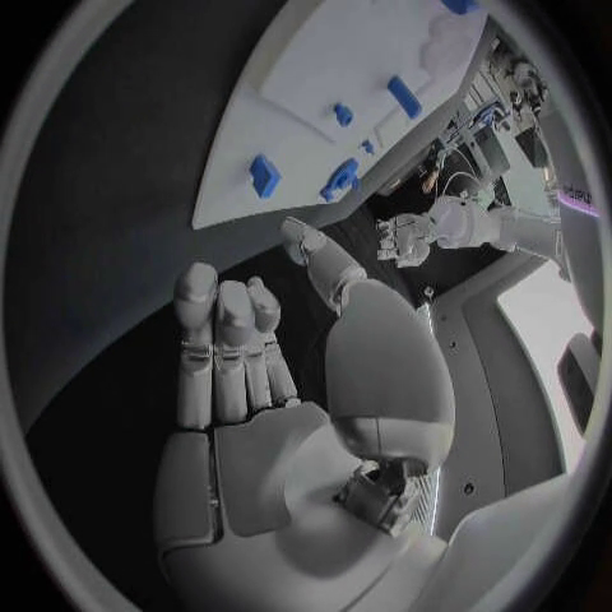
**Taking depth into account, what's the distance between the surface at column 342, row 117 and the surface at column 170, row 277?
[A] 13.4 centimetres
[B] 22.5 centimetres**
[B]

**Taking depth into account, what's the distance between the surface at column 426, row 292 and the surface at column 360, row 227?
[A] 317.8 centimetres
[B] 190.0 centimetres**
[B]

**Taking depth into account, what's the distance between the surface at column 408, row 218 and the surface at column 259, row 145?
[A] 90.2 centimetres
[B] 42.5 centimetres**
[B]

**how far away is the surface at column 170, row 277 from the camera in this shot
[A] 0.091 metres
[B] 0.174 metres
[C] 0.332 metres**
[B]

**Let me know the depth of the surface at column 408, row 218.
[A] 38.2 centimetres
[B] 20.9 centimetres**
[A]

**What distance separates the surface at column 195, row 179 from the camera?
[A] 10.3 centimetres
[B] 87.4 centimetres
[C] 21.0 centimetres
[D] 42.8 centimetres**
[A]

